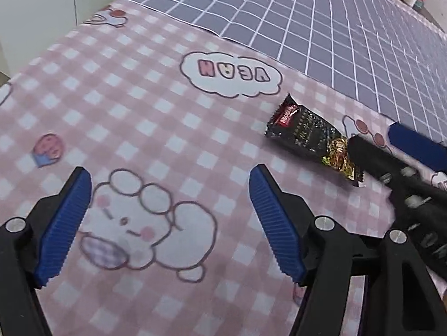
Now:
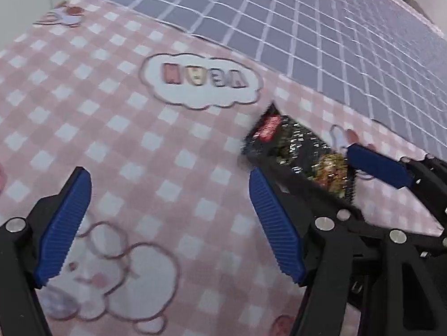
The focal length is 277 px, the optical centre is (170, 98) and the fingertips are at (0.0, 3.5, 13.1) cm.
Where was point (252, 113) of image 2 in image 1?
[274, 102]
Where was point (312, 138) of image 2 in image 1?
[325, 126]
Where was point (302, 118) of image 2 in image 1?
[317, 109]
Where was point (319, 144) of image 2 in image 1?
[332, 130]
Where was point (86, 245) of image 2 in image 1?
[137, 203]
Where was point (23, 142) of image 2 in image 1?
[79, 118]
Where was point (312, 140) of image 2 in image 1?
[325, 128]
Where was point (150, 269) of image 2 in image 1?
[192, 223]
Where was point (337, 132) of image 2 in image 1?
[348, 121]
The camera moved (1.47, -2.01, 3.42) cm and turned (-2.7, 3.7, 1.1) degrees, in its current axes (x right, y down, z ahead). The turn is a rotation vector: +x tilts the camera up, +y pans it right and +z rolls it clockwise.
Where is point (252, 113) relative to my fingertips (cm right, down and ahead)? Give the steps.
Match in image 1: (274, 102)
Lens distortion: small
Without the rotation = (274, 102) rotated by (2.7, -3.7, -1.1) degrees = (254, 87)
Disparity in y = 87 − 113 = -26 px
Pixels from centre = 87 − 98 = -11 px
Depth = (focal length × move down − pixels from centre × move ahead) / disparity = (277 × (-2.01) − (-11) × 3.42) / (-26) = (-556.77 − (-37.62)) / (-26) = -519.15 / (-26) = 20.0 cm
Right of the camera ≈ 6.1 cm
Down from the camera ≈ 1.1 cm
Offset = (right, down, depth) − fingertips = (6.1, 1.1, 20.0) − (0.0, 3.5, 13.1) = (6.1, -2.4, 6.9) cm
If I closed now, would that point be between the fingertips? no
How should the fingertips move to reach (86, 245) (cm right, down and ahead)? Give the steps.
Match in image 1: (137, 203)
Lens distortion: too large to triangulate
Estimated depth ≈ 12.3 cm
Right of the camera ≈ -4.3 cm
Down from the camera ≈ 7.6 cm
Offset = (right, down, depth) − fingertips = (-4.3, 7.6, 12.3) − (0.0, 3.5, 13.1) = (-4.3, 4.1, -0.8) cm
If I closed now, would that point be between the fingertips? no
